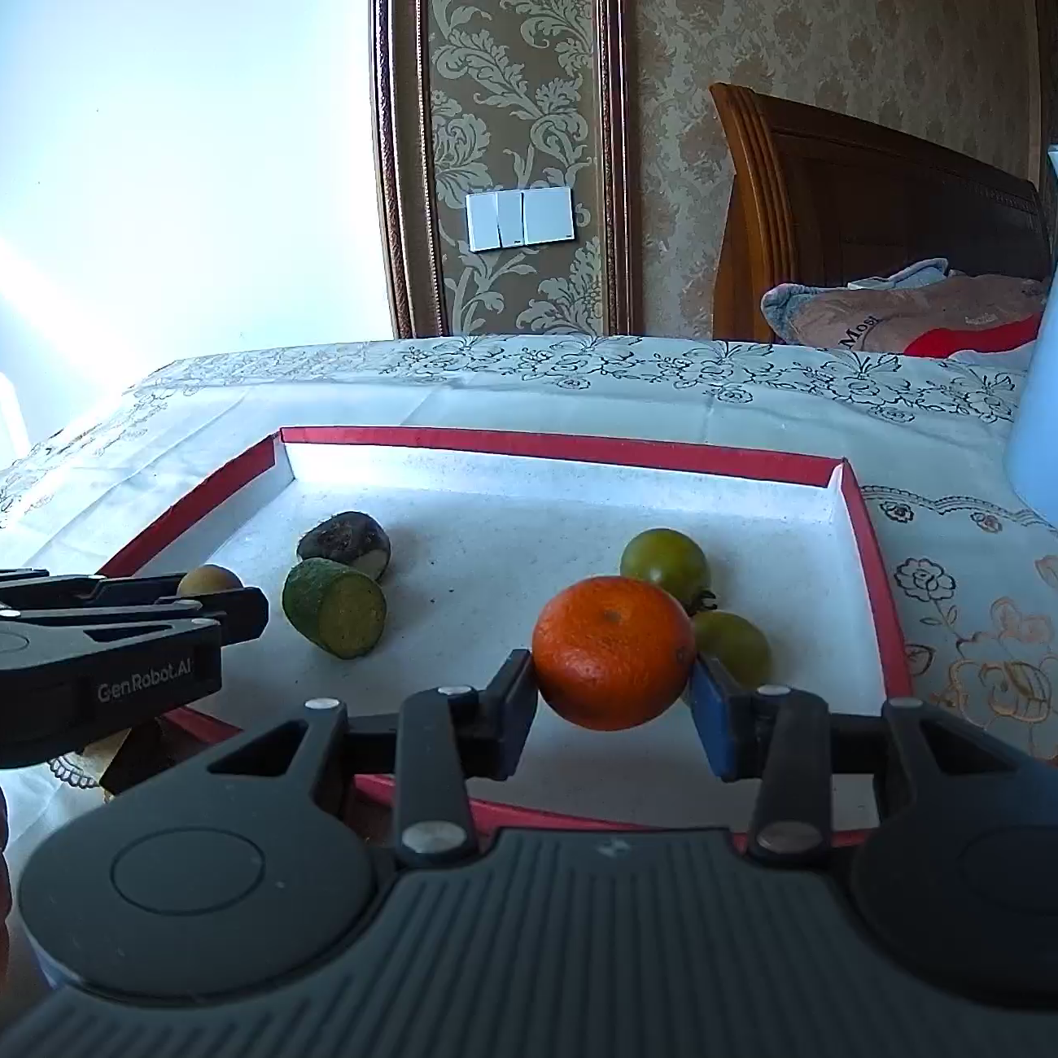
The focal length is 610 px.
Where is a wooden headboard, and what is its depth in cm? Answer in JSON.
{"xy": [835, 200], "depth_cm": 109.3}
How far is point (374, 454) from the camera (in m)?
0.315
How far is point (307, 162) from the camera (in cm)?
66.9
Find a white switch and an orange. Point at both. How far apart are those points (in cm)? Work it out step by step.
White switch: at (546, 207), depth: about 85.6 cm
Orange: at (614, 652), depth: about 12.8 cm
Gap in the image plane: about 51.9 cm
Depth gap = 85.6 - 12.8 = 72.8 cm
Distance = sqrt(gap in the image plane^2 + depth gap^2) = sqrt(51.9^2 + 72.8^2) = 89.4 cm
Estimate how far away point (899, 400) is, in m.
0.429
